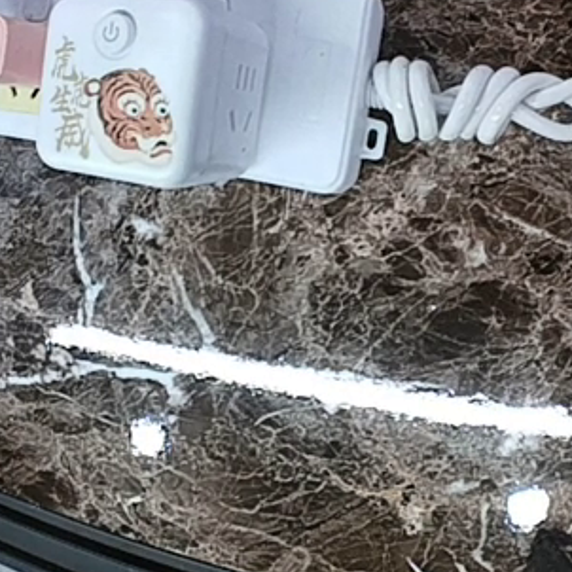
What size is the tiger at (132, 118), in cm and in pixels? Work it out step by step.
Real span ≈ 2.8 cm
Opposite edges: (118, 70), (144, 159)
Span in the image = √((144 - 118)² + (159 - 70)²) = 93 px
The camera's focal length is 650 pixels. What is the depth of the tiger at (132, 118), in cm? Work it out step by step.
Depth = focal length · real span / span in the image = 650 · 2.8 / 93 = 19.6 cm
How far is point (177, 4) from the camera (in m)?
0.177
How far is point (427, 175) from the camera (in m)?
0.244
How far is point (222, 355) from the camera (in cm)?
28.6
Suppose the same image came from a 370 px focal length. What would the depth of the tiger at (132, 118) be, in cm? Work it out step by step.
Depth = focal length · real span / span in the image = 370 · 2.8 / 93 = 11.1 cm
